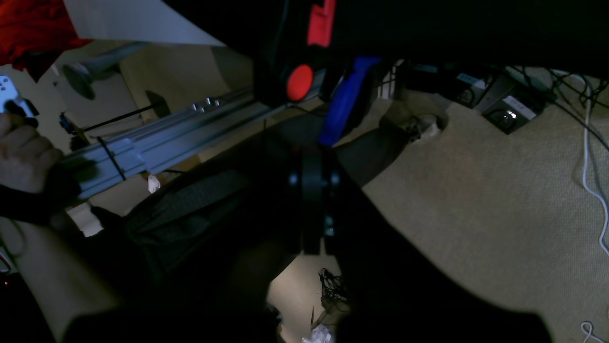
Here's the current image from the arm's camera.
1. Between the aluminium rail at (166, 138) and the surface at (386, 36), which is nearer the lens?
the surface at (386, 36)
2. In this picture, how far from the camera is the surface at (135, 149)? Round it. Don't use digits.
thirty-eight centimetres
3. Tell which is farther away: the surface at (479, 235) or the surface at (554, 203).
the surface at (479, 235)
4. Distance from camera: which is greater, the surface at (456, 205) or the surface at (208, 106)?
the surface at (456, 205)
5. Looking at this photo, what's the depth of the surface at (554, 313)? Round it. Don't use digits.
ninety-three centimetres
